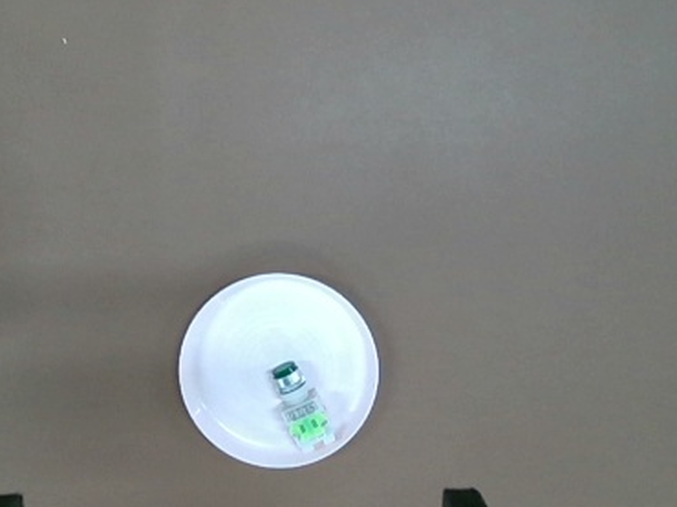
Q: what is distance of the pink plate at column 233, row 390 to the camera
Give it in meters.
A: 0.667 m
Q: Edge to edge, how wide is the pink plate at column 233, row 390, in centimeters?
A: 18.4 cm
